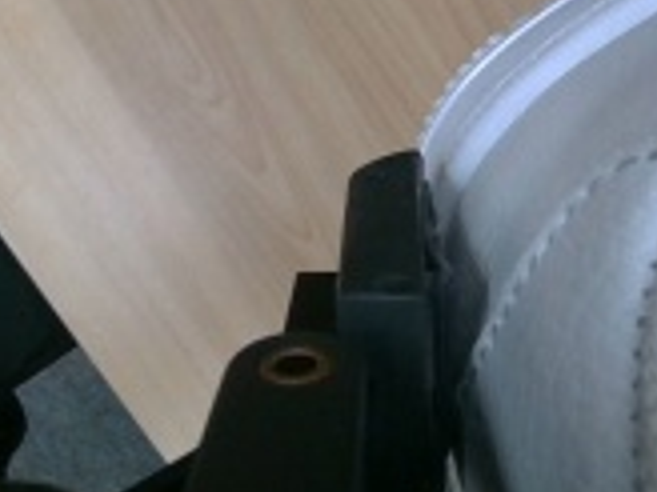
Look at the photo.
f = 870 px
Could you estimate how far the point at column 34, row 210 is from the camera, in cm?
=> 42.1 centimetres
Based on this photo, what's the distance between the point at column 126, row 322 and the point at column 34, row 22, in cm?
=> 14.6 centimetres
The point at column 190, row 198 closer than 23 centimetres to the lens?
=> No
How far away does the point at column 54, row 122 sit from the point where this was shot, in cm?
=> 41.2 centimetres
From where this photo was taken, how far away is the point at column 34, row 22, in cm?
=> 40.1 centimetres
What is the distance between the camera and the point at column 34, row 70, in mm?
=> 406 millimetres
